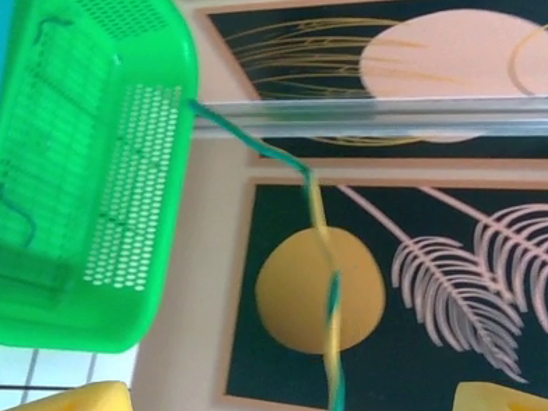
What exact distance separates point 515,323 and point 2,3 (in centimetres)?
63.4

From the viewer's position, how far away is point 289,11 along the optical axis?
62.7cm

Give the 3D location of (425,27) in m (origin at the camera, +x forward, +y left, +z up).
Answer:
(0.617, -0.171, 0.201)

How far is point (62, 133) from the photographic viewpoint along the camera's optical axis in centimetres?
58.4

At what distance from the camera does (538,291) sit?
0.67 meters

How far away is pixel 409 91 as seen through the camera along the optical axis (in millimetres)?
754

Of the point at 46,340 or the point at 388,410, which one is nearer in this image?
the point at 46,340

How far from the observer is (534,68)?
2.173ft

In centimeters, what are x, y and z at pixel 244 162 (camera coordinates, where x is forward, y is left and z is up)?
(86.1, 4.5, 6.7)

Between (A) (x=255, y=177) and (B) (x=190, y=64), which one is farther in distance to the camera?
(A) (x=255, y=177)

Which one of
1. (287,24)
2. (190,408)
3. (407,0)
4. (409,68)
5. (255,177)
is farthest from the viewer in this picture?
(255,177)

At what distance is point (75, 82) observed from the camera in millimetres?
603

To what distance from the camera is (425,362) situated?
0.69 metres

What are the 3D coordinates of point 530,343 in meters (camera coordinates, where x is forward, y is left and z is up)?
(0.659, -0.311, -0.168)

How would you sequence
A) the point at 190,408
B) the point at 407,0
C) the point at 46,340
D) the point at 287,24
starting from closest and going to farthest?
the point at 46,340 < the point at 407,0 < the point at 287,24 < the point at 190,408

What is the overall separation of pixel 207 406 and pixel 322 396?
0.16 m

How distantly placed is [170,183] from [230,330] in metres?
0.26

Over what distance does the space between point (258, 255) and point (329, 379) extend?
0.660 feet

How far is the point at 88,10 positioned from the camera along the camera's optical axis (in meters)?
0.59

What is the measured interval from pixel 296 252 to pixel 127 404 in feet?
2.30

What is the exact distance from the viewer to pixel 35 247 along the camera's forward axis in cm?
55.5

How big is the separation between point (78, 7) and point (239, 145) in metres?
0.34

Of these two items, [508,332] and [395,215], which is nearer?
[508,332]
